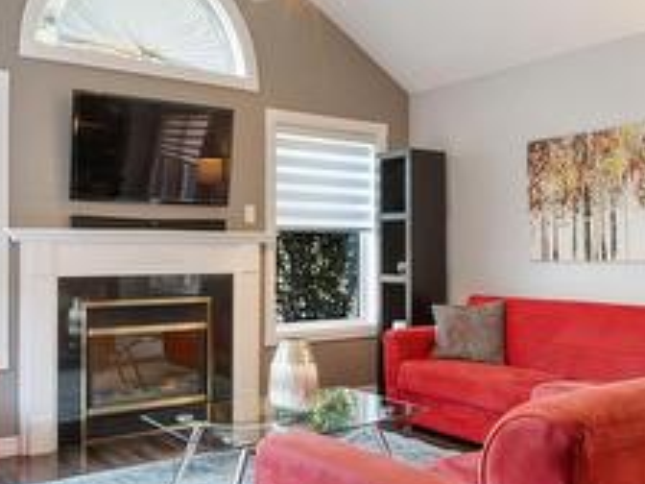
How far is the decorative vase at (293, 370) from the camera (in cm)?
290.7
